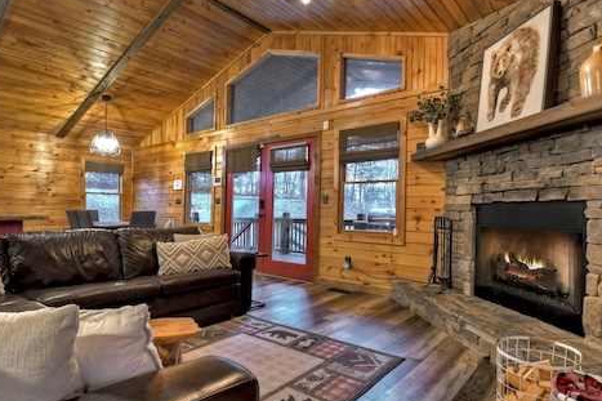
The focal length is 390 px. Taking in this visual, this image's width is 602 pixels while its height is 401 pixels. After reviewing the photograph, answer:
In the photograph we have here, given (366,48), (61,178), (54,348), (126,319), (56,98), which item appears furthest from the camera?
(61,178)

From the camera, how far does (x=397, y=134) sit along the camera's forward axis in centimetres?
472

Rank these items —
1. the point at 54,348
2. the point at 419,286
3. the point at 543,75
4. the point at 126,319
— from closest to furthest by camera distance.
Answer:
the point at 54,348 < the point at 126,319 < the point at 543,75 < the point at 419,286

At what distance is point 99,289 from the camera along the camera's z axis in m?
2.83

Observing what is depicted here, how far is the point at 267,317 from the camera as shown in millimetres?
3734

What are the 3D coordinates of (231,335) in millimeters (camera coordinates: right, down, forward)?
(-584, 1122, 3201)

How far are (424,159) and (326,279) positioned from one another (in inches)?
81.2

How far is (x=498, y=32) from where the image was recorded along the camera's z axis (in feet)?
12.1

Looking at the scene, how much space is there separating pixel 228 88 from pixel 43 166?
3848 mm

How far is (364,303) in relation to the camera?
4.41 metres

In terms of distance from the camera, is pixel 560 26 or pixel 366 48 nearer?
pixel 560 26

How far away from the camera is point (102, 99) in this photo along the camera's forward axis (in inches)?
256

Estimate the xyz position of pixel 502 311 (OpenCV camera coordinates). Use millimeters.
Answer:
(1636, 907, 3332)

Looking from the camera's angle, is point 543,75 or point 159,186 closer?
point 543,75

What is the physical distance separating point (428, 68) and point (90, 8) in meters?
4.10

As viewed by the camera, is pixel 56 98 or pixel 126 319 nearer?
pixel 126 319

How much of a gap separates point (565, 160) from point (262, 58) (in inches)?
177

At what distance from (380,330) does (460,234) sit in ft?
4.37

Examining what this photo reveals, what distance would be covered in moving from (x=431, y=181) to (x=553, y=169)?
1.51 m

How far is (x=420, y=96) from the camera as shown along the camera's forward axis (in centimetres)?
457

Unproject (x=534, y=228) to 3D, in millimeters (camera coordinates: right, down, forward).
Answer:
(1826, 222, 3217)

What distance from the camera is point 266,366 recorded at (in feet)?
8.55

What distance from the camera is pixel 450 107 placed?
4087 mm
